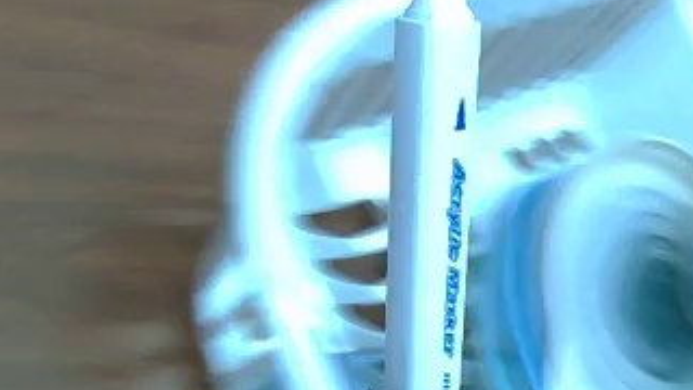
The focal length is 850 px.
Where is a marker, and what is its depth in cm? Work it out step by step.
Location: (436, 29)
Edge pixels: (391, 208), (469, 211)
Size in pixels = √((469 - 391)² + (211 - 208)²) = 78 px
True size ≈ 1.2 cm
Depth = focal length × true size / size in pixels = 850 × 1.2 / 78 = 13.1 cm
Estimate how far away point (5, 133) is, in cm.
36.2
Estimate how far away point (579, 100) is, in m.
0.512
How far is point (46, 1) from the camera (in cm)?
38.4
